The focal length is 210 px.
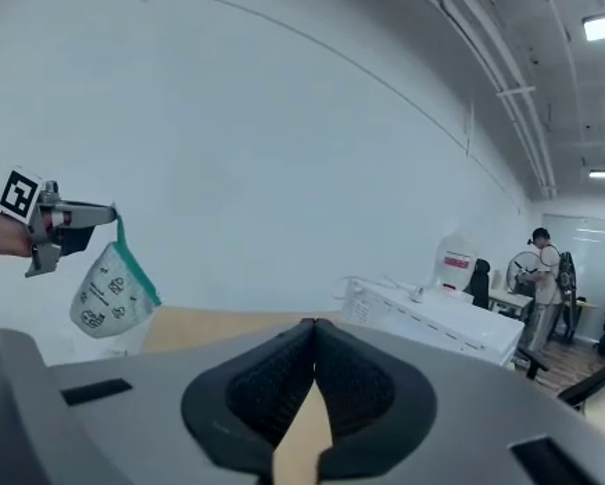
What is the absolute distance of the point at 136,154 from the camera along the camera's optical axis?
0.67m

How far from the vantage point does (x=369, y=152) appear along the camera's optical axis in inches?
43.54

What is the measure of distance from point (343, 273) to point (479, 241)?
6.375ft

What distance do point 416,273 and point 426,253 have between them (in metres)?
0.18

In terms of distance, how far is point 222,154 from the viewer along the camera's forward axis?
80.8 centimetres

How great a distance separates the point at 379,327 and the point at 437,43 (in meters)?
2.45

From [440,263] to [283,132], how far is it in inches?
61.35

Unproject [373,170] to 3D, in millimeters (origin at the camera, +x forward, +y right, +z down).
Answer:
(1139, 420, -420)

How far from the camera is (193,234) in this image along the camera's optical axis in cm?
82.4

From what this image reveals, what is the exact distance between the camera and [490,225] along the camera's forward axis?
6.733ft

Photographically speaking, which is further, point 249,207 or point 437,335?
point 249,207

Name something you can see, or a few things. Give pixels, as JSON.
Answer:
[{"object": "pouch", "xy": [113, 289]}]

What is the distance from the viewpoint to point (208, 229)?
0.85m

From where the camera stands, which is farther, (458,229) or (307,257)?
(458,229)

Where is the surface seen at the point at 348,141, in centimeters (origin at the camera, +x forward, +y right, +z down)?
(103.6, 25.1, -54.8)

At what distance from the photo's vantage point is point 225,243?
2.904ft

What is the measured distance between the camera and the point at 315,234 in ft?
3.46
